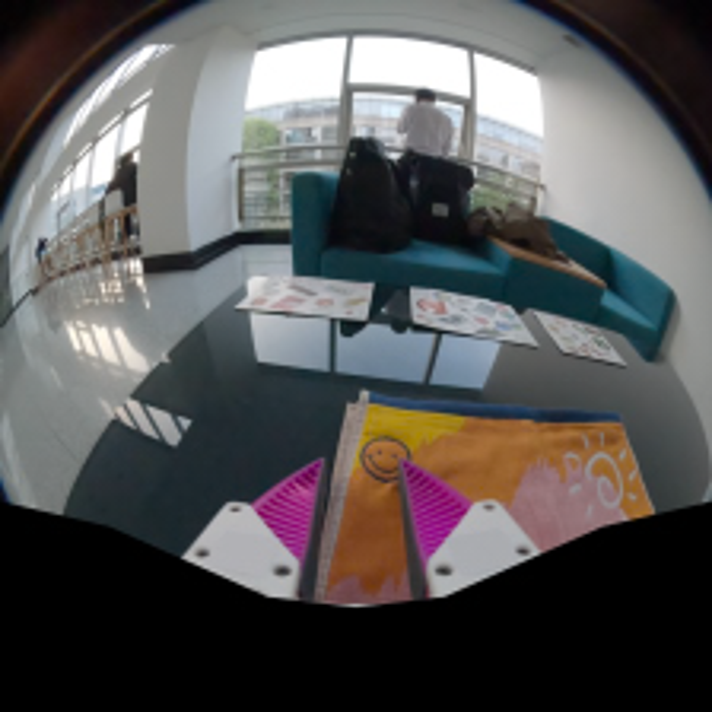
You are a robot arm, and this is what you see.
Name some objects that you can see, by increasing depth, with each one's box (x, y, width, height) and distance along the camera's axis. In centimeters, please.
sticker sheet: [534, 312, 92, 54], 40.7 cm
sticker sheet: [410, 289, 127, 57], 42.2 cm
sticker sheet: [235, 277, 137, 44], 45.1 cm
black backpack: [331, 137, 82, 117], 75.9 cm
brown bag: [489, 203, 80, 61], 77.1 cm
teal sofa: [292, 172, 382, 187], 79.5 cm
black backpack: [404, 153, 70, 92], 101.9 cm

